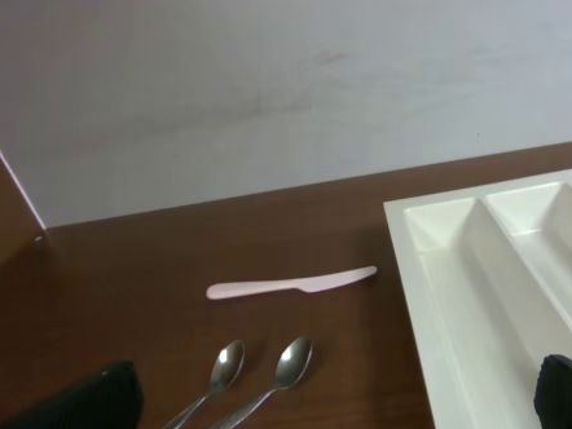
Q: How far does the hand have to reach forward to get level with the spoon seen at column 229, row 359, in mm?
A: 184 mm
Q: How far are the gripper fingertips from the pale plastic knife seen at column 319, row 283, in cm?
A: 31.7 cm
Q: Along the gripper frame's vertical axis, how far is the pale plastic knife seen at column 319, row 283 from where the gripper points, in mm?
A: down: 154 mm
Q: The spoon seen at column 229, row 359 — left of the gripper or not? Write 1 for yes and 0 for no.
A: 1
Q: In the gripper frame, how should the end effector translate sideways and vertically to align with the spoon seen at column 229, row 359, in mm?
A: left: 89 mm, then down: 166 mm
